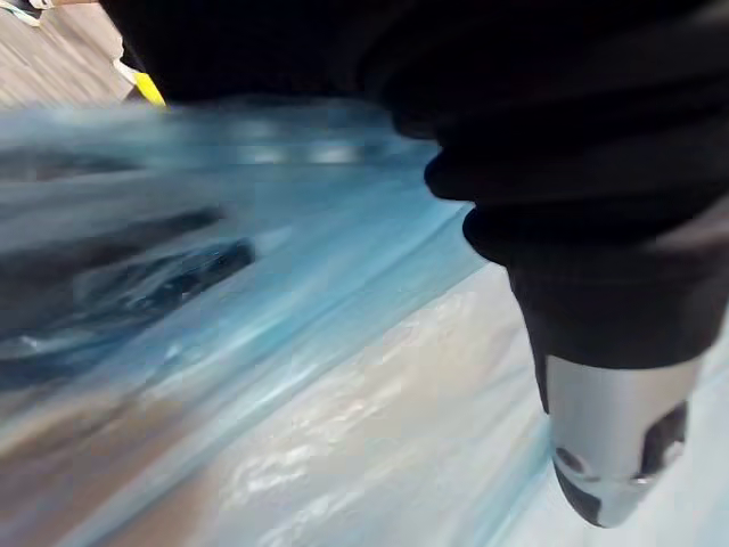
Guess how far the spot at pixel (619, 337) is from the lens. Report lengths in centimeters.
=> 7.6
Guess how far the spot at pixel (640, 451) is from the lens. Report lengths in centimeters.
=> 9.5
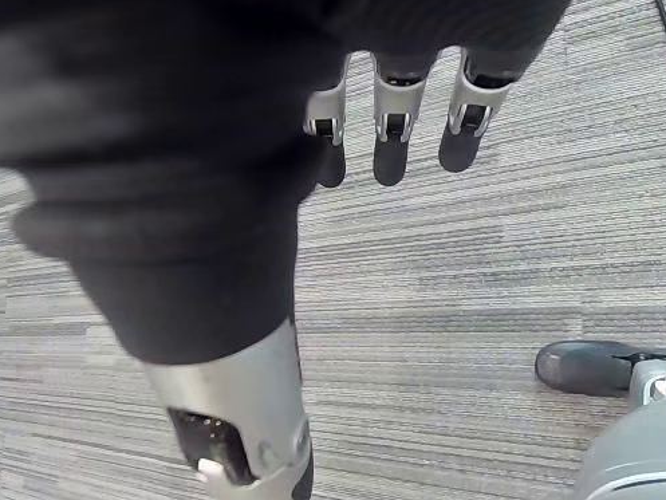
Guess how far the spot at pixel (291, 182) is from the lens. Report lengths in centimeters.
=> 6.2
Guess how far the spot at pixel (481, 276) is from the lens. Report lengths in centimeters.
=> 56.1
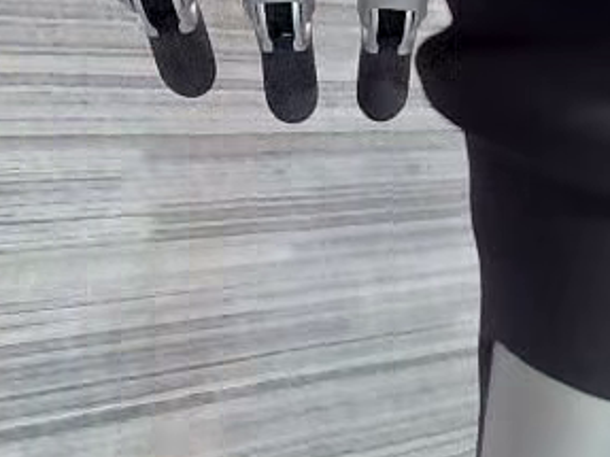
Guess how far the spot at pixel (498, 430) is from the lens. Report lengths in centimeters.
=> 9.1
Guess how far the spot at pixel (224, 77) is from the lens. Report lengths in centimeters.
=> 63.0
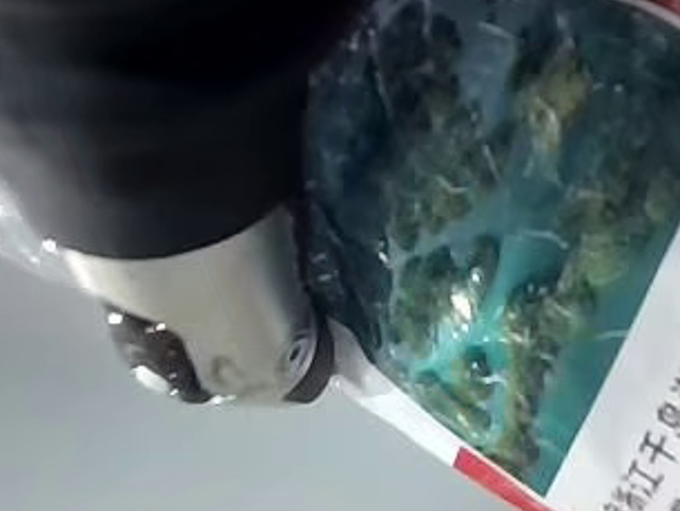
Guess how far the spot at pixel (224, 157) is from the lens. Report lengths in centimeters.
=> 6.3
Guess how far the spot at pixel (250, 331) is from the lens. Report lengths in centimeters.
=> 8.0
